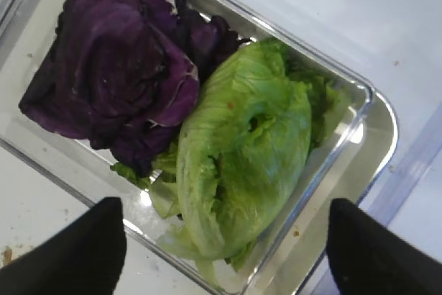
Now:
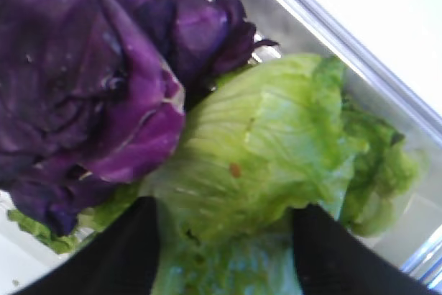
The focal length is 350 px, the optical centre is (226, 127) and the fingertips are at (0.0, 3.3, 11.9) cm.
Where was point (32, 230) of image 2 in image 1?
[125, 175]
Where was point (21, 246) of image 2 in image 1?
[120, 190]
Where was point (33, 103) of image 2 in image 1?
[123, 88]
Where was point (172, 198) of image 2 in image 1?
[199, 134]
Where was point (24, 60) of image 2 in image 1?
[117, 66]
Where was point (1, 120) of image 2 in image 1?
[108, 100]
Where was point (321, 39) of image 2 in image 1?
[273, 34]
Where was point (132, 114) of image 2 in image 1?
[172, 84]
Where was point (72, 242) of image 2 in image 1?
[148, 182]
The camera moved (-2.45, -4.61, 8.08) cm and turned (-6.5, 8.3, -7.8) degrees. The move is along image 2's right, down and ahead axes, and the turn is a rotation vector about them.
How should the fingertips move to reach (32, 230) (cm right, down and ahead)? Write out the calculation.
Same point in image 1: (125, 175)
Lens distortion: small
Corrected for the turn = (125, 175) rotated by (6.5, -8.3, 7.8) degrees = (65, 118)
Disparity in y = 118 - 230 = -112 px
Pixels from centre = 118 - 127 = -9 px
Depth = (focal length × move down - pixels from centre × move ahead) / disparity = (350 × (-4.61) - (-9) × 8.08) / (-112) = (-1613.5 - (-72.72)) / (-112) = -1540.78 / (-112) = 13.8 cm
Right of the camera = (x - centre x) × depth / focal length = (32 - 226) × 13.8 / 350 = -7.6 cm
Down from the camera = (y - centre y) × depth / focal length = (230 - 127) × 13.8 / 350 = 4.1 cm
From the fingertips = (right, down, depth) - fingertips = (-7.6, 4.1, 13.8) - (0.0, 3.3, 11.9) = (-7.6, 0.8, 1.9) cm
Is that point where the fingertips would close? no
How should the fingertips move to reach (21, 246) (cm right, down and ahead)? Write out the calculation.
Same point in image 1: (120, 190)
Lens distortion: small
Corrected for the turn = (120, 190) rotated by (6.5, -8.3, 7.8) degrees = (58, 133)
Disparity in y = 133 - 246 = -113 px
Pixels from centre = 133 - 127 = 6 px
Depth = (focal length × move down - pixels from centre × move ahead) / disparity = (350 × (-4.61) - 6 × 8.08) / (-113) = (-1613.5 - 48.48) / (-113) = -1661.98 / (-113) = 14.7 cm
Right of the camera = (x - centre x) × depth / focal length = (21 - 226) × 14.7 / 350 = -8.6 cm
Down from the camera = (y - centre y) × depth / focal length = (246 - 127) × 14.7 / 350 = 5.0 cm
From the fingertips = (right, down, depth) - fingertips = (-8.6, 5.0, 14.7) - (0.0, 3.3, 11.9) = (-8.6, 1.7, 2.8) cm
Is that point where the fingertips would close? no
